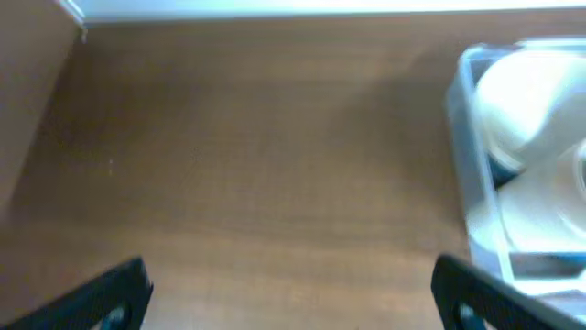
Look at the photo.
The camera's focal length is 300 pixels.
Estimate the distance between the camera and the container seen at (465, 146). Tell me briefly. -> 39.7 cm from the camera.
Given the spot at (435, 231) and the spot at (282, 42), return the one closer to the camera. Tell me briefly. -> Going with the spot at (435, 231).
Which one is less deep in the scene, the spot at (396, 121) or the spot at (355, 286)? Tell me briefly. -> The spot at (355, 286).
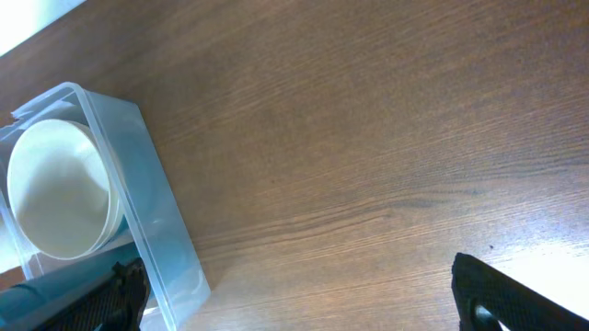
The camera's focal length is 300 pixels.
Estimate the distance between the camera and the spot at (32, 192). Tell me briefly. -> 39.2 cm from the camera.
Given the spot at (428, 309) and the bowl seen at (56, 188), return the one closer to the camera. Tell me briefly. -> Going with the spot at (428, 309).
Which one is less deep in the scene, the spot at (504, 76) or the spot at (354, 292)? Tell me briefly. -> The spot at (504, 76).
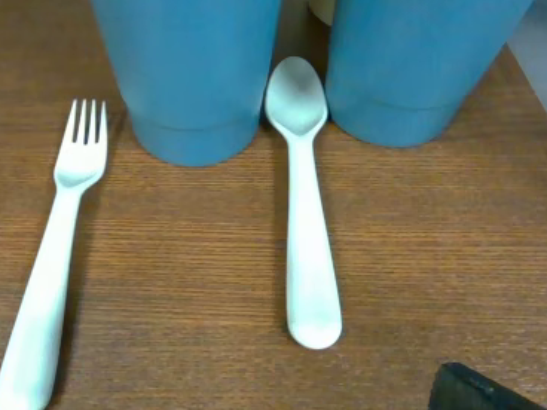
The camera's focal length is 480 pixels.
Estimate the distance between the camera and the white spoon seen at (306, 207). Tell me briefly. -> 22.9 cm from the camera.
Given the spot at (30, 89) and the white fork seen at (57, 280), return the one closer to the camera. Tell me briefly. -> Going with the white fork seen at (57, 280).
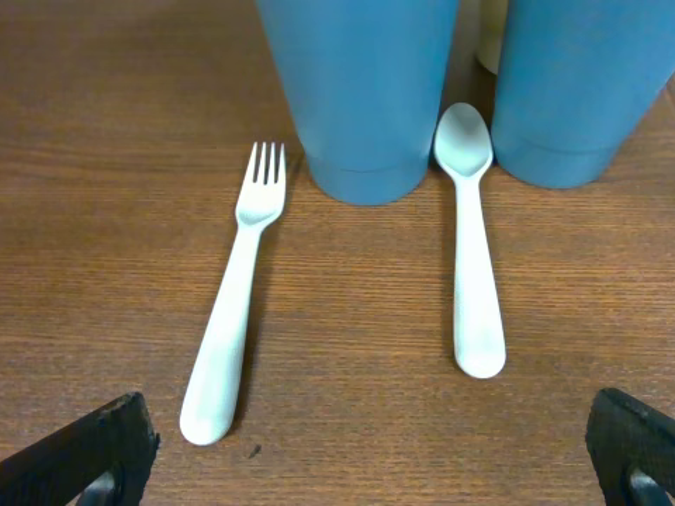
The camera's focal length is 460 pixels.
Estimate the distance between the camera and the spot at (341, 319). Tell me briefly. -> 21.7 cm from the camera.
